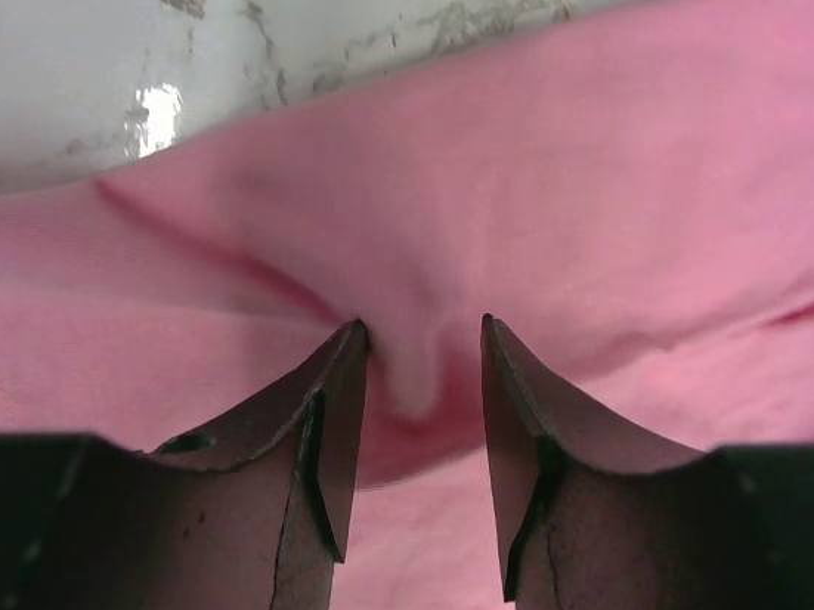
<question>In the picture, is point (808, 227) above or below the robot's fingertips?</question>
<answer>above</answer>
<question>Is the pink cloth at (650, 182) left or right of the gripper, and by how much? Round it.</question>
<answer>right by 7 cm</answer>
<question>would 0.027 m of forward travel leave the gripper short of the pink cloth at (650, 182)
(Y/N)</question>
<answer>Y</answer>
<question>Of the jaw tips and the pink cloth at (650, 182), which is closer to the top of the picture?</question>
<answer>the pink cloth at (650, 182)</answer>
